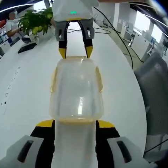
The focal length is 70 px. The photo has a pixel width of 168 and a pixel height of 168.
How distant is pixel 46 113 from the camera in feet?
0.599

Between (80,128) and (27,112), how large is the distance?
0.574 ft

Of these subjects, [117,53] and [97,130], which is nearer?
[97,130]

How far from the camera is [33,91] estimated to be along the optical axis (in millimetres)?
217

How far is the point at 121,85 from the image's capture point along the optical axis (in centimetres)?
25.7

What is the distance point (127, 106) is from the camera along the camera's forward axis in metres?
0.211

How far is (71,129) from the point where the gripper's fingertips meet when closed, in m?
0.080

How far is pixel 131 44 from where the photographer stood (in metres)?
2.414

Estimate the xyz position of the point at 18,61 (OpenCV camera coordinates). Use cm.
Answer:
(-41.6, -15.4, 31.7)

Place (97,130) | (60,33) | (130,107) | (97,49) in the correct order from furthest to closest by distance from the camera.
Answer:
(97,49) > (130,107) > (60,33) > (97,130)

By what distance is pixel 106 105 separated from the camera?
0.212m

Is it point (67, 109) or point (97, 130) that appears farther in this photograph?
point (67, 109)

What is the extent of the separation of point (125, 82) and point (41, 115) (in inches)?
12.80

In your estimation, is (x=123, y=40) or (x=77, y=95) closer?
(x=77, y=95)

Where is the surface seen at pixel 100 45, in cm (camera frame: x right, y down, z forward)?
(11.4, -24.6, 42.1)

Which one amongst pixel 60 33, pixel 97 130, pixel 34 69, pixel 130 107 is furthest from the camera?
pixel 34 69

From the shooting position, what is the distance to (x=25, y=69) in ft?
0.909

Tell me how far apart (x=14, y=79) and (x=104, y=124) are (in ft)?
1.320

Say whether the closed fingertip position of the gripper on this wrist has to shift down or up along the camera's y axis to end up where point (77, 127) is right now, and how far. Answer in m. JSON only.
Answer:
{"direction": "down", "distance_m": 0.060}

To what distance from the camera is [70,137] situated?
154mm

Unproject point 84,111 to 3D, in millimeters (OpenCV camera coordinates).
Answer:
(2, 63, 165)

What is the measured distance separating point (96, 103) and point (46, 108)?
0.144 metres

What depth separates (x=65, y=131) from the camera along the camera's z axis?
162 mm

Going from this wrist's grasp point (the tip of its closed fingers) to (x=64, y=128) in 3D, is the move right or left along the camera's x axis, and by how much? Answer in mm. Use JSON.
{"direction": "left", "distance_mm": 33}

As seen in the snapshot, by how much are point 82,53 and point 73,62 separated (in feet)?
0.474

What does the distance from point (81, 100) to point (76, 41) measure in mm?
407

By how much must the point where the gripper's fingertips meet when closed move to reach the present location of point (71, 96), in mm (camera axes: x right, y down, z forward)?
(-13, -24, 57)
